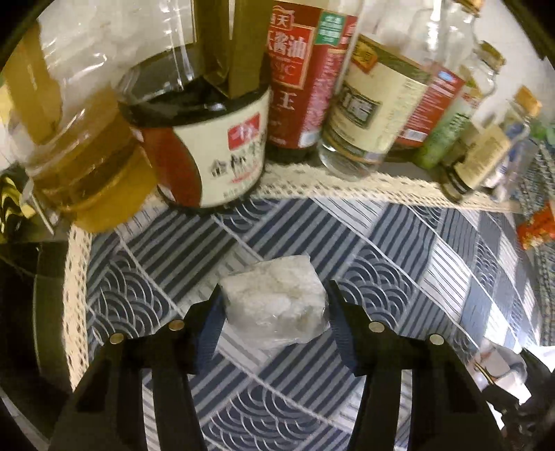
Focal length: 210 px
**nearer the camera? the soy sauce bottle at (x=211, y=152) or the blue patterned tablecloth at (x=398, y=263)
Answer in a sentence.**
Out of the soy sauce bottle at (x=211, y=152) and the blue patterned tablecloth at (x=398, y=263), closest to the camera is the soy sauce bottle.

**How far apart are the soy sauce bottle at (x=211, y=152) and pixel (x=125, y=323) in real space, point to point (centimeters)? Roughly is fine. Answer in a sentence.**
The actual distance between the soy sauce bottle at (x=211, y=152) and pixel (x=125, y=323) is close to 15 cm.

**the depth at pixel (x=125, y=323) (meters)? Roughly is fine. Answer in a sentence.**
Pixel (x=125, y=323) sits 0.13 m from the camera.

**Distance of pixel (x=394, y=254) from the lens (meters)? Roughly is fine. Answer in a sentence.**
Pixel (x=394, y=254) lies at roughly 0.18 m from the camera.

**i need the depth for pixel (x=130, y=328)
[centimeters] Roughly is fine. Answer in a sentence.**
The range from the camera to pixel (x=130, y=328) is 13 cm.

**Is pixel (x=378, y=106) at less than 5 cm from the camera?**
no

